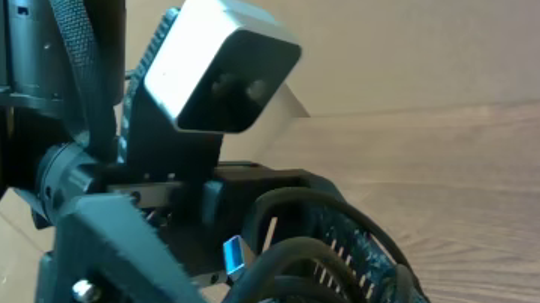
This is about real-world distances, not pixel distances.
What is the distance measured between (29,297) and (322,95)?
707mm

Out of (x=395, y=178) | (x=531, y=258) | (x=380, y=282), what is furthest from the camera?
(x=395, y=178)

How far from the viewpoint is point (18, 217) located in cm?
83.8

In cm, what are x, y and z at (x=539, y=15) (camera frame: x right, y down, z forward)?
(31.3, -15.7, 64.2)

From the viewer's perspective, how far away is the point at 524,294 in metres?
0.510

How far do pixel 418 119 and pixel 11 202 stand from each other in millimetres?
728

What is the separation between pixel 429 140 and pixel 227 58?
27.21 inches

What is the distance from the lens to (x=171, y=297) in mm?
121

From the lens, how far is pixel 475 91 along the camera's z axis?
78.4 cm

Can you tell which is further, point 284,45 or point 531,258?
point 531,258

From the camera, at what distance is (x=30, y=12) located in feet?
0.656

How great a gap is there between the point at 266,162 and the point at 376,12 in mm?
413

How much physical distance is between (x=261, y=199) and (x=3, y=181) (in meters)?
0.134

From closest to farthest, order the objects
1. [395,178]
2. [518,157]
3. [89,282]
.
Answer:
[89,282] < [518,157] < [395,178]

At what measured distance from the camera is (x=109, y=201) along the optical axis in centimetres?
13.7

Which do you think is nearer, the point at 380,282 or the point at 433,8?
the point at 380,282

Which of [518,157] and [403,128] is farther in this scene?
[403,128]

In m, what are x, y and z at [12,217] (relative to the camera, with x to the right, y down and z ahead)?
(-0.470, 0.120, 0.833)

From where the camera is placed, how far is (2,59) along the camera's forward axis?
209mm

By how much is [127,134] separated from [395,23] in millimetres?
674

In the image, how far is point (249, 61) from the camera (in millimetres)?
169

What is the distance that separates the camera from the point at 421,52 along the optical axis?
2.611ft

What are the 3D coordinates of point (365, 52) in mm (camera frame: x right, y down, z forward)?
(157, -166, 875)
